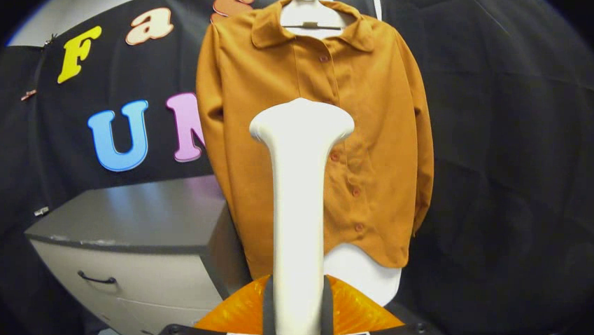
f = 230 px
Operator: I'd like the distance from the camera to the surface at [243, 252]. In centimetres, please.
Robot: Around 41.1cm.
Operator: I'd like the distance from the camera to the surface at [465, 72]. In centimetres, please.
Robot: Around 57.0cm.
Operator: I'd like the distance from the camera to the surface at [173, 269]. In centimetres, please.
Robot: Around 26.1cm.
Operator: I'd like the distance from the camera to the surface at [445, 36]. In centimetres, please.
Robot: Around 60.1cm.
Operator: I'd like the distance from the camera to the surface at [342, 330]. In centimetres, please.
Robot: Around 7.1cm.
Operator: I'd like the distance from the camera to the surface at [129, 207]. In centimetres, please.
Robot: Around 38.7cm.
